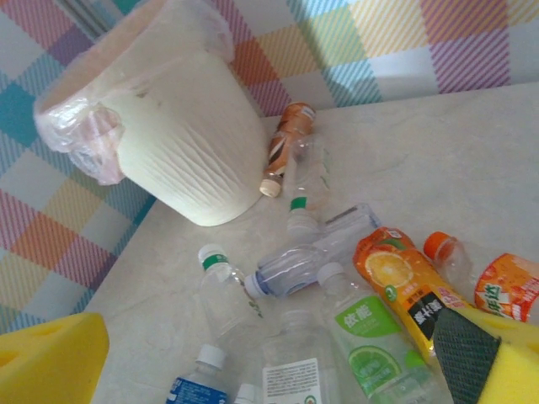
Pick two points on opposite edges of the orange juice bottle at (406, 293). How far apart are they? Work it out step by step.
Real size ≈ 5.2 cm
Endpoints: (390, 306), (435, 272)
Size in the image = √((435 − 390)² + (306 − 272)²) = 56 px
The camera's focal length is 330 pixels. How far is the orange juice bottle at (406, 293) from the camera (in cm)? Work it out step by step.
Depth = focal length × real size / size in the image = 330 × 5.2 / 56 = 30.6 cm
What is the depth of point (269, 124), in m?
0.70
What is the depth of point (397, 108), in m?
0.52
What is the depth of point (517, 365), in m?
0.06
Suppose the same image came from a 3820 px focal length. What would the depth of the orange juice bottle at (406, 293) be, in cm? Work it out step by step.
Depth = focal length × real size / size in the image = 3820 × 5.2 / 56 = 354.7 cm
